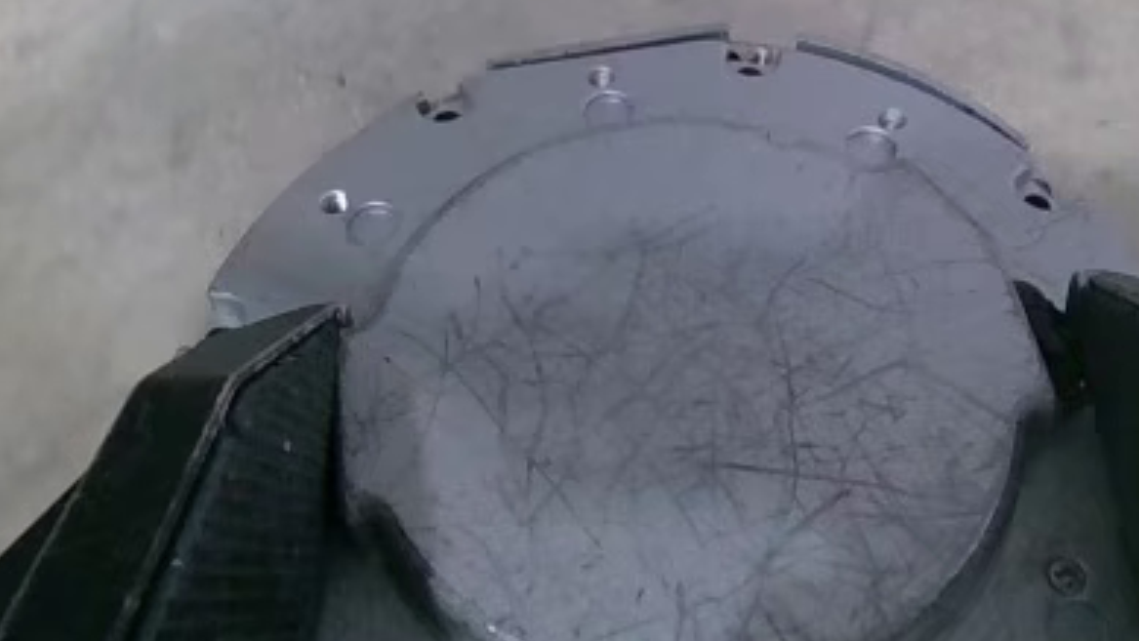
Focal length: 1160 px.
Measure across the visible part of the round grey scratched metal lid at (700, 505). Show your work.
True size ≈ 6.3 cm
Endpoints: (338, 548), (1100, 458)
Apparent size = √((1100 - 338)² + (548 - 458)²) = 767 px
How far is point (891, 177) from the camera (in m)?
0.107
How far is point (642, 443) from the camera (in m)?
0.091
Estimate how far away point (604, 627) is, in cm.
8.2
